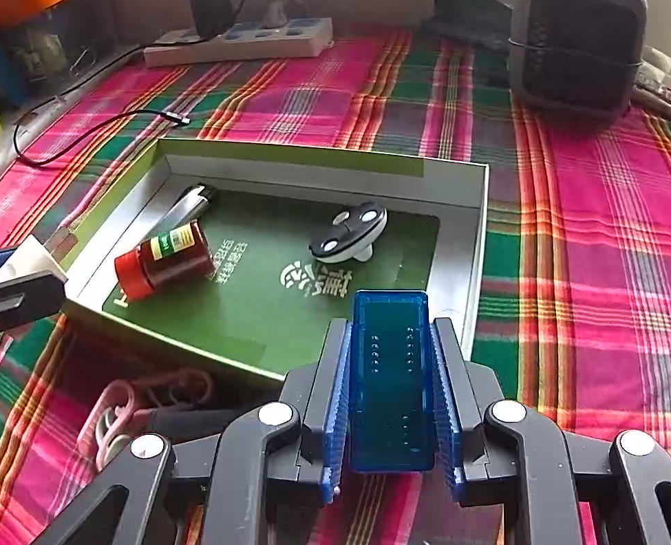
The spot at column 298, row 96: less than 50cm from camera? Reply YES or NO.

YES

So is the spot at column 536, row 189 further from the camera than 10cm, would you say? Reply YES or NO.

YES

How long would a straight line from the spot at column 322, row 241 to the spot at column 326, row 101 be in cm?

18.0cm

